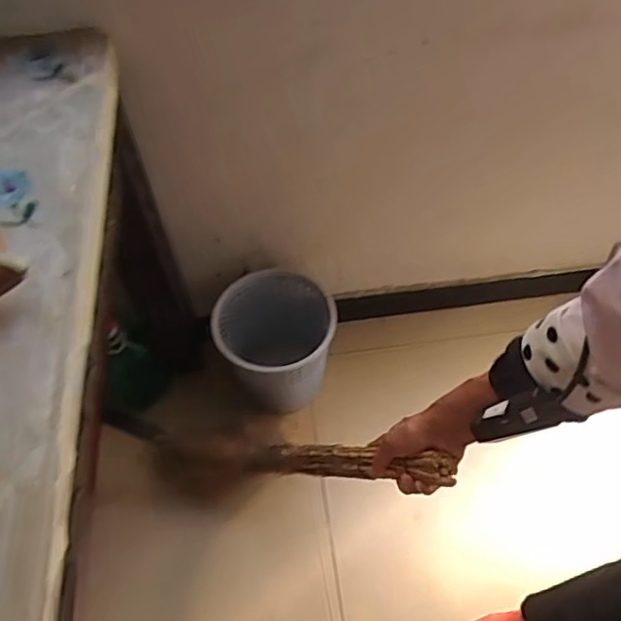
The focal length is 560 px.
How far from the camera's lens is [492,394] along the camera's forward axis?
527mm

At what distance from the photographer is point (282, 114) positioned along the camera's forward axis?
87.8cm

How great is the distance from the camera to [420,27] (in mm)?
784

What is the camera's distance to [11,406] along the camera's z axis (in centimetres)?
42.0

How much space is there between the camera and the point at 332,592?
1.056 m

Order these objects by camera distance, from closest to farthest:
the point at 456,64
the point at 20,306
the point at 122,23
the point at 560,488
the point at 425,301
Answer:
the point at 20,306, the point at 122,23, the point at 456,64, the point at 560,488, the point at 425,301

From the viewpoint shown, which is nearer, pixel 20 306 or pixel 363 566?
pixel 20 306

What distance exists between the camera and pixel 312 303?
112.6cm

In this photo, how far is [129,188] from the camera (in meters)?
0.765

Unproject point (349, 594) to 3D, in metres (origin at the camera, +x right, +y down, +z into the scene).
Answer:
(0.074, 0.532, 1.055)

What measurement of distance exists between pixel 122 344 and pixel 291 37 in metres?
0.598

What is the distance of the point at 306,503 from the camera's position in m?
1.125

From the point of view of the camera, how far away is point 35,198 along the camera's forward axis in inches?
21.25

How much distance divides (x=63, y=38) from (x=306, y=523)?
0.912 m

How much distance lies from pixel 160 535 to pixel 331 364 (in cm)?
50.0

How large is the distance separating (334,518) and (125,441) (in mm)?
437

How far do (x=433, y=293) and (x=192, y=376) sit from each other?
22.49 inches

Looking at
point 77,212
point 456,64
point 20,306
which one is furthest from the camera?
point 456,64

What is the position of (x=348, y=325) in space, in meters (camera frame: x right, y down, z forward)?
(0.090, 0.035, 1.329)

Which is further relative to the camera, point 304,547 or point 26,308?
point 304,547

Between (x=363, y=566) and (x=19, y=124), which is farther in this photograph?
(x=363, y=566)

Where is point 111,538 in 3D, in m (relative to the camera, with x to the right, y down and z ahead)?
(-0.360, 0.413, 1.019)

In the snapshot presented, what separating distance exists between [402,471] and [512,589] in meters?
0.622
